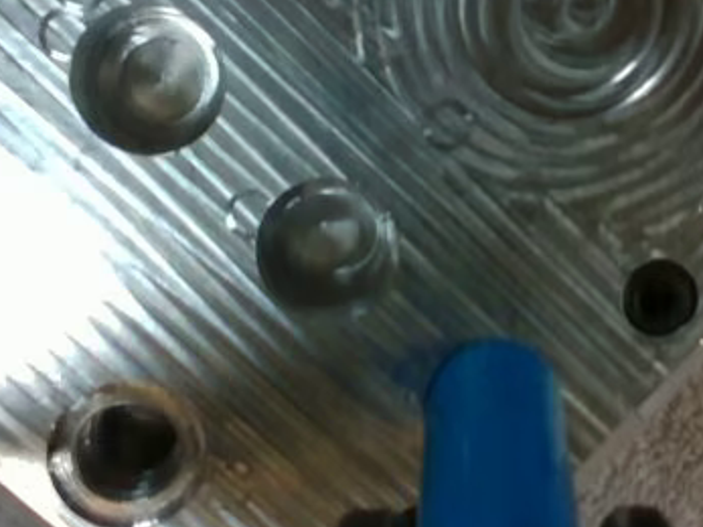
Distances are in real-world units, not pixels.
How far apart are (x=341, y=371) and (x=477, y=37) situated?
0.047 m

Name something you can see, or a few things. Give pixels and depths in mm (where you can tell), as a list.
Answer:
- ribbed plate (244, 5): 155 mm
- blue cylinder (495, 517)

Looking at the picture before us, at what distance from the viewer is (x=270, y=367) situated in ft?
0.531

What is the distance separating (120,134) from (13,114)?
0.013 metres

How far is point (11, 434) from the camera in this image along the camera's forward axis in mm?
161

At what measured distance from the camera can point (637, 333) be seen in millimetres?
165

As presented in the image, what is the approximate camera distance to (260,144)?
6.21 inches

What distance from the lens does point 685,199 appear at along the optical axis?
0.163m

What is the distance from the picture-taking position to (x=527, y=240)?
16.2 cm

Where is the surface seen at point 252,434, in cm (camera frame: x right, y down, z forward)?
(-1.3, 2.2, 16.3)

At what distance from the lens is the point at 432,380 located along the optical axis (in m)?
0.159

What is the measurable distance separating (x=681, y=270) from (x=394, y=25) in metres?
0.051

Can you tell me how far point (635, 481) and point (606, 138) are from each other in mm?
92

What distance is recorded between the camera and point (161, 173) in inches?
6.20

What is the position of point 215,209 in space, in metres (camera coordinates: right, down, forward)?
(-0.017, -0.007, 0.159)
